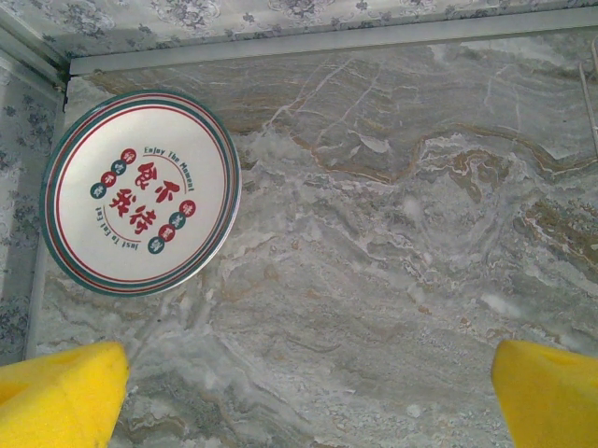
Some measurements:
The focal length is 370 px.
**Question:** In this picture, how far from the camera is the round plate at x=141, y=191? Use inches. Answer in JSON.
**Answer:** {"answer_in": 13.8}

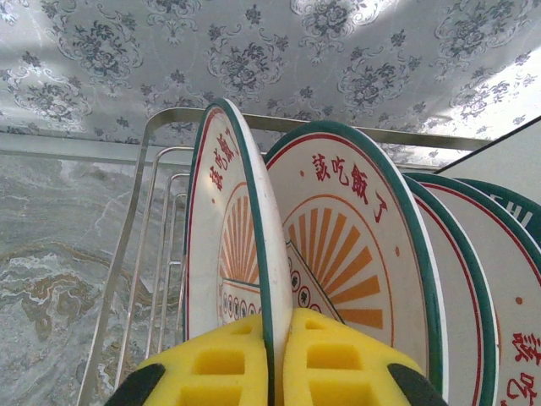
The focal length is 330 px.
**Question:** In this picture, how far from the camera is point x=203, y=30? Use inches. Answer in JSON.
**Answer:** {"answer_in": 9.8}

